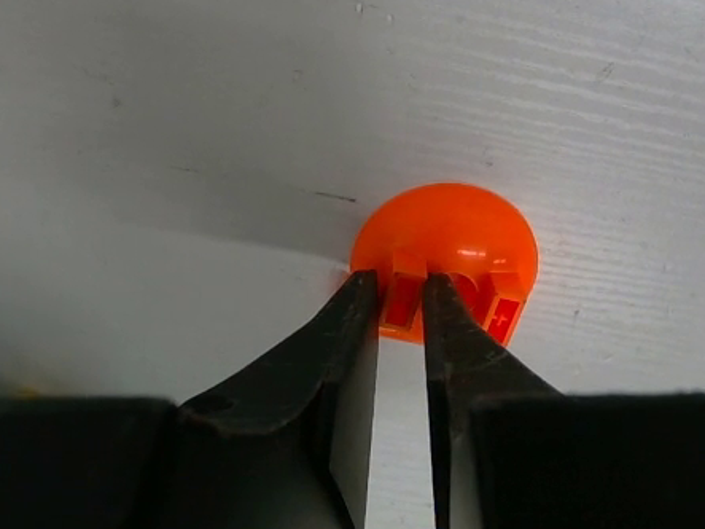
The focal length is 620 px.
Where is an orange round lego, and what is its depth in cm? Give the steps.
Pixel: (452, 228)
Endpoints: (350, 261), (537, 264)
Apparent span = √((537 - 350)² + (264 - 261)²) = 187 px
Actual span ≈ 4.7 cm
Distance from the camera = focal length · actual span / apparent span = 620 · 4.7 / 187 = 15.6 cm
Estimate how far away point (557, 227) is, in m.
0.15
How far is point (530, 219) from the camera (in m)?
0.15
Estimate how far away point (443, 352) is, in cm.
9.4
